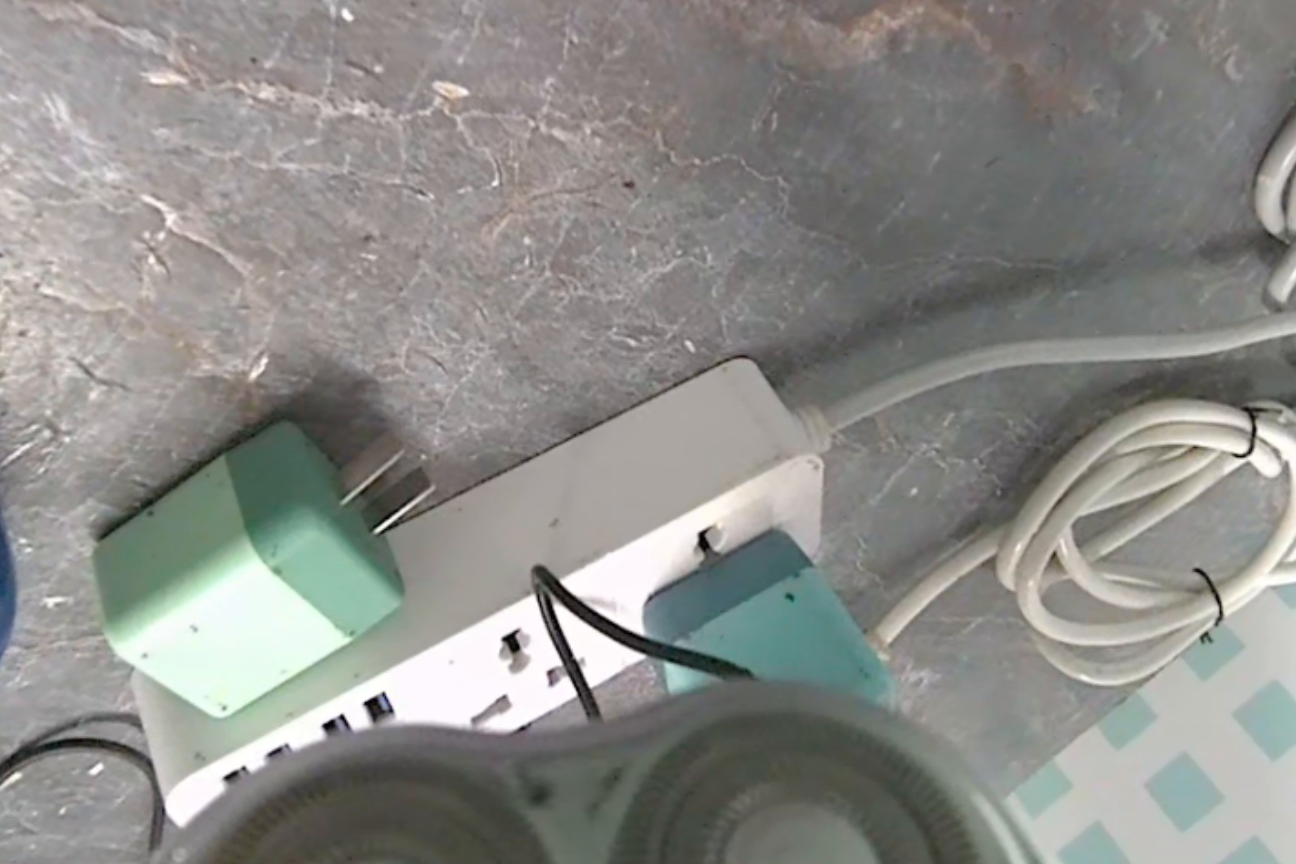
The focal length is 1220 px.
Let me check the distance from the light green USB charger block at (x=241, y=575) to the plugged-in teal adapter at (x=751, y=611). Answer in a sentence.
Measured in 3D, the distance from the light green USB charger block at (x=241, y=575) to the plugged-in teal adapter at (x=751, y=611) is 4.5 in.

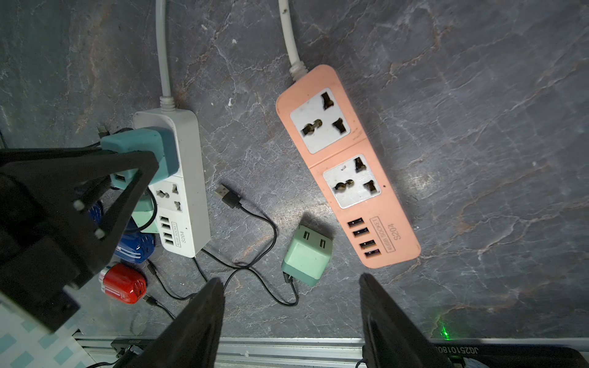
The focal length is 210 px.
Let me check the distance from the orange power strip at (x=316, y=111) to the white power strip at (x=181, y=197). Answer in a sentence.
Measured in 3D, the distance from the orange power strip at (x=316, y=111) to the white power strip at (x=181, y=197) is 6.6 in.

